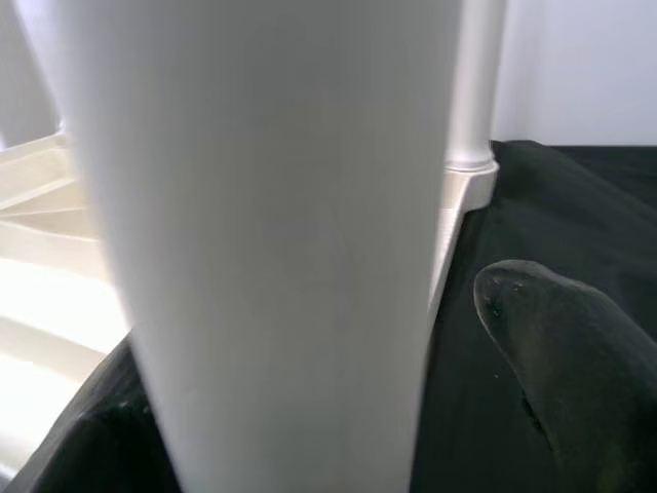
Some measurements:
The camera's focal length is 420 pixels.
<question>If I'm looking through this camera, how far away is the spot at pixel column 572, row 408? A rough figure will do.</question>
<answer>approximately 7 cm</answer>
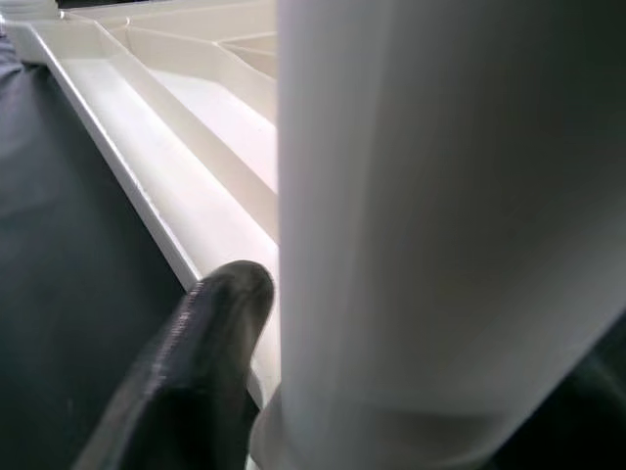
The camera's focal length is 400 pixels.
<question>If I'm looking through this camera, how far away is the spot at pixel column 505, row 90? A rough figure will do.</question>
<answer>approximately 7 cm</answer>
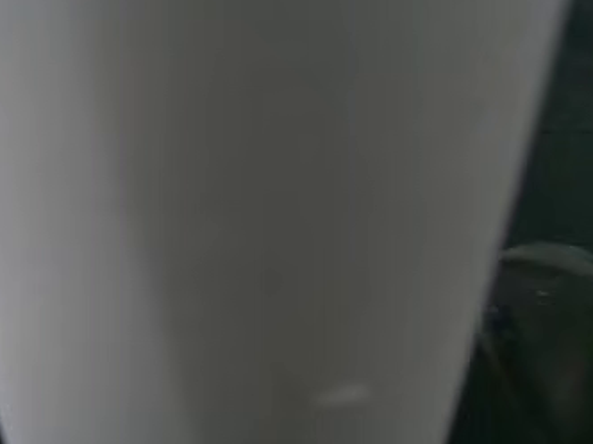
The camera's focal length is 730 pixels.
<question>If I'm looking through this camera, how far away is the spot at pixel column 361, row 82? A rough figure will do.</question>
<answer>approximately 5 cm</answer>
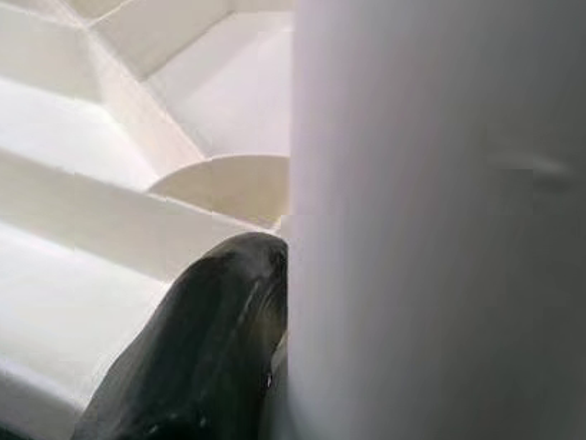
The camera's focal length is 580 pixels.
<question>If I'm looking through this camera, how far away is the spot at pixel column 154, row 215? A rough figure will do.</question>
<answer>approximately 12 cm</answer>
